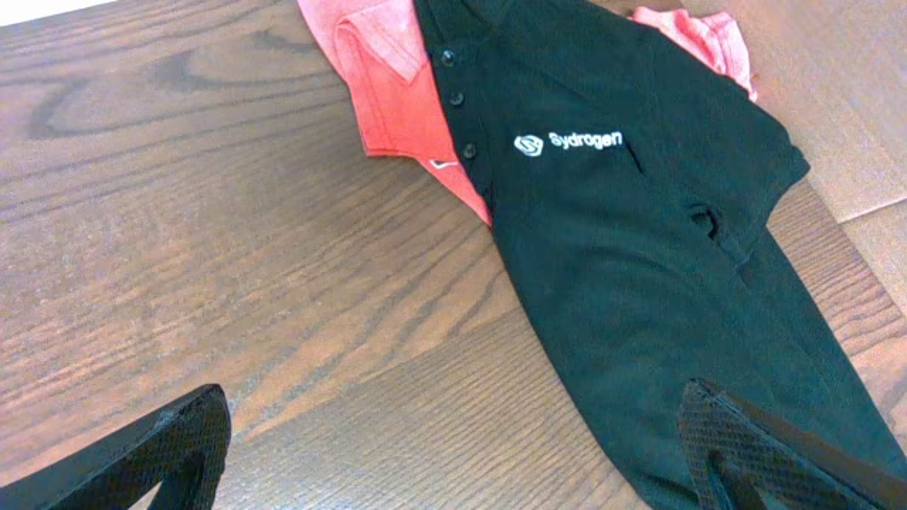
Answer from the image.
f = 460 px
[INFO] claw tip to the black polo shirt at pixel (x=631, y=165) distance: 0.314 m.
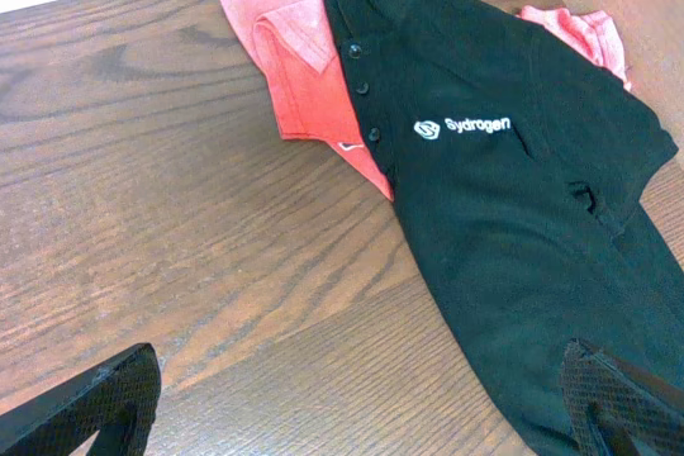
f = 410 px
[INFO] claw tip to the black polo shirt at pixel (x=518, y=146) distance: 0.315 m.
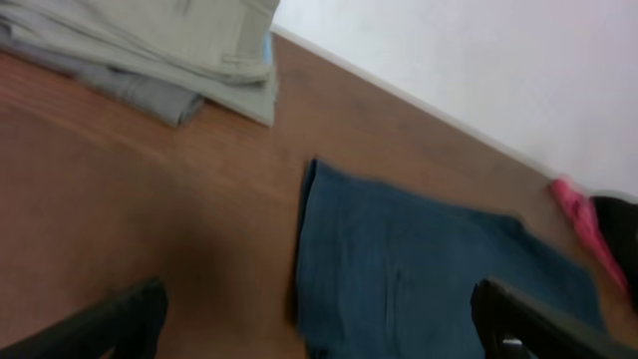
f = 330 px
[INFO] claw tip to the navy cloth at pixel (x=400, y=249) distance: 0.304 m.
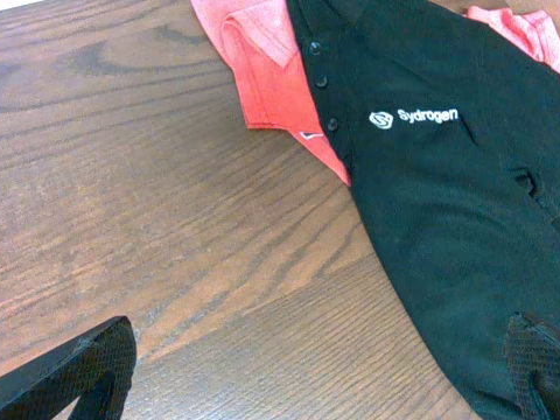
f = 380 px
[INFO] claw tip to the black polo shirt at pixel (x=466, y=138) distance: 0.314 m.
